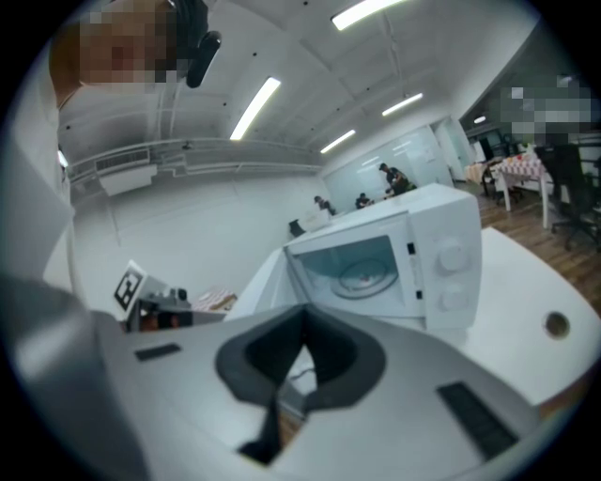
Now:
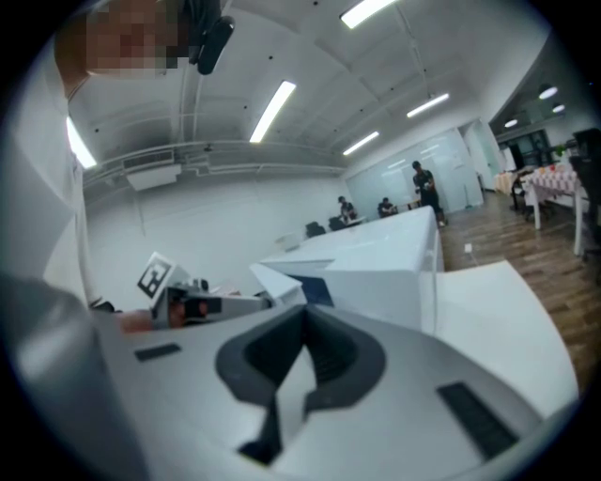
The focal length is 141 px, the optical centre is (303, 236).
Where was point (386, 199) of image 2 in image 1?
[363, 194]
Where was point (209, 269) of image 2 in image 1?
[188, 276]
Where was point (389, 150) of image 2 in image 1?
[364, 148]
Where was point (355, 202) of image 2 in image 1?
[333, 199]
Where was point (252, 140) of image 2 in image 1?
[232, 137]
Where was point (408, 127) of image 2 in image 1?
[383, 125]
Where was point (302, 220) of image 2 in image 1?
[283, 219]
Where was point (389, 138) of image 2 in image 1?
[364, 136]
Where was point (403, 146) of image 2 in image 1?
[377, 143]
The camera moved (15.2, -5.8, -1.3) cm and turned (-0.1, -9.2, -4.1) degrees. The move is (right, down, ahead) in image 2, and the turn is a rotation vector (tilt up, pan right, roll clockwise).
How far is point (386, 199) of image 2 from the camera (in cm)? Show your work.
Match in image 1: (363, 194)
Lens distortion: too large to triangulate
Depth ≈ 436.4 cm
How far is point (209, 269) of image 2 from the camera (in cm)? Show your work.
Match in image 1: (188, 276)
Lens distortion: too large to triangulate
Depth ≈ 249.2 cm
